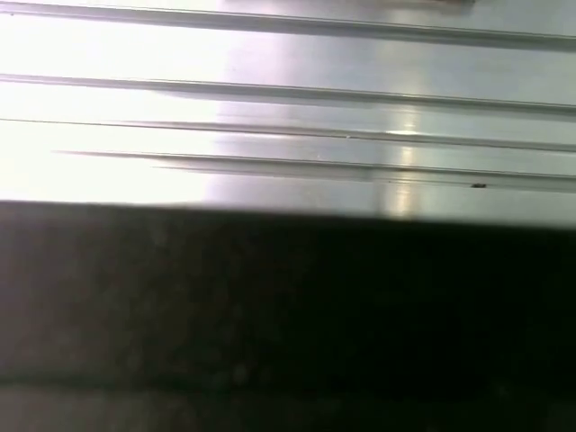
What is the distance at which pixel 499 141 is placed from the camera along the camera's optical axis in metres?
0.201

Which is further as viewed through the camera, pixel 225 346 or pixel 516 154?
pixel 516 154

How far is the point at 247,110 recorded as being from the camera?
19.6 centimetres

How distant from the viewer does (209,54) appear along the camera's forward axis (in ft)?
0.635

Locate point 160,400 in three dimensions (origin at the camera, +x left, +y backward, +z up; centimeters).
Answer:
(5.4, -15.2, -7.7)

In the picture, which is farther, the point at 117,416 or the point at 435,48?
the point at 435,48

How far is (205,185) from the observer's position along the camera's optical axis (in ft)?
0.627

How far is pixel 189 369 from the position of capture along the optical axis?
0.155 metres

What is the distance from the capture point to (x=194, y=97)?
0.638 ft

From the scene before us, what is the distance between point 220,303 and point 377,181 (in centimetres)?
10.6

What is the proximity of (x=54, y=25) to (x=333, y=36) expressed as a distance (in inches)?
5.95

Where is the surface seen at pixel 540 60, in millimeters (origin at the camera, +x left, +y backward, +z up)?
(-145, -201, 90)

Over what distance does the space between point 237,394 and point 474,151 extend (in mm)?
178

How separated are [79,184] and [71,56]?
70 millimetres

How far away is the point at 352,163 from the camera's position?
0.198 meters

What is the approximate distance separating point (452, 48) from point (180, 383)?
0.222m

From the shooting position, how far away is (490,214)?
19.7cm

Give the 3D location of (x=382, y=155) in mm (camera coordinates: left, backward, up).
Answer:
(-53, -199, 36)

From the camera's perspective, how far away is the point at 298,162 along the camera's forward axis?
0.197 metres

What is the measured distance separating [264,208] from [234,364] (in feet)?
0.255
